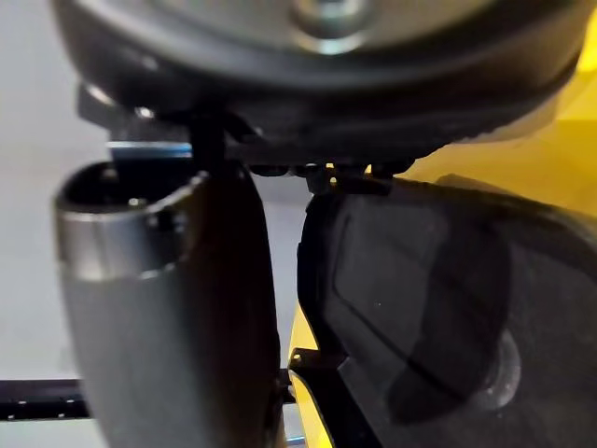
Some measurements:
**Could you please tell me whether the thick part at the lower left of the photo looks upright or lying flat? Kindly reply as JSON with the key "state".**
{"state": "upright"}

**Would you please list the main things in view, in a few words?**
Black rounded parts, shiny metal fitting, yellow surface, dark panel

**nearer the camera? the point at <553, 130> or the housing seen at <438, 299>
Answer in JSON.**
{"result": "point at <553, 130>"}

**Less than 6 centimetres between the lens and the point at <510, 261>? Answer in JSON.**
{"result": false}

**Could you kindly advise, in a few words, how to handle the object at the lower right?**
Gently, holding it by the edge

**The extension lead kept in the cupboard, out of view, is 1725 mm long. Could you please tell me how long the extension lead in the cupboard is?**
The extension lead is 1725 mm long.

